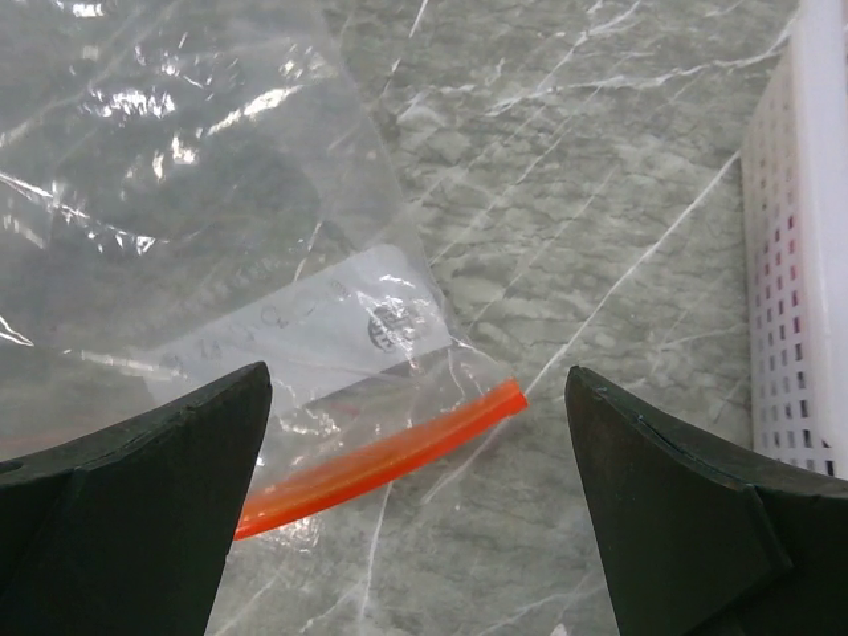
Operator: Check the distance from my fingertips to the zip-top bag @ (x=199, y=172). Answer in cm. Answer in JSON.
Robot: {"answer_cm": 19.1}
